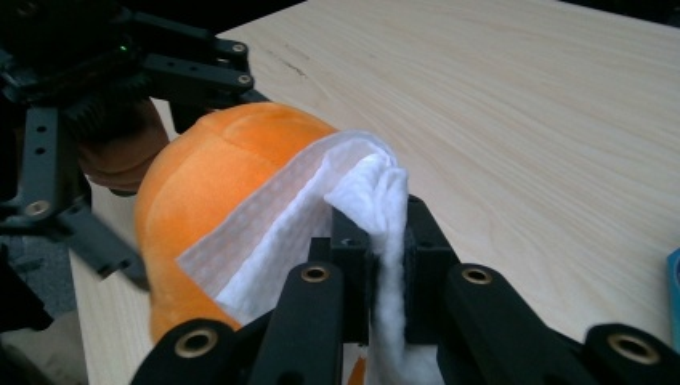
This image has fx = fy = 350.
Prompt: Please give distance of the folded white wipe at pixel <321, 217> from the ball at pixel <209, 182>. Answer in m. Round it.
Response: roughly 0.04 meters

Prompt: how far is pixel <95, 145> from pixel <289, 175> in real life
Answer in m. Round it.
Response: roughly 0.13 meters

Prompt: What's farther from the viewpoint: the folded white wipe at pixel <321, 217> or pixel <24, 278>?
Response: pixel <24, 278>

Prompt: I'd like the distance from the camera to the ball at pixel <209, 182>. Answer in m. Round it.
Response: roughly 0.10 meters

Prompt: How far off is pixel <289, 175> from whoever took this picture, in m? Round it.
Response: roughly 0.11 meters

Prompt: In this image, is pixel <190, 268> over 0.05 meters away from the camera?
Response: yep

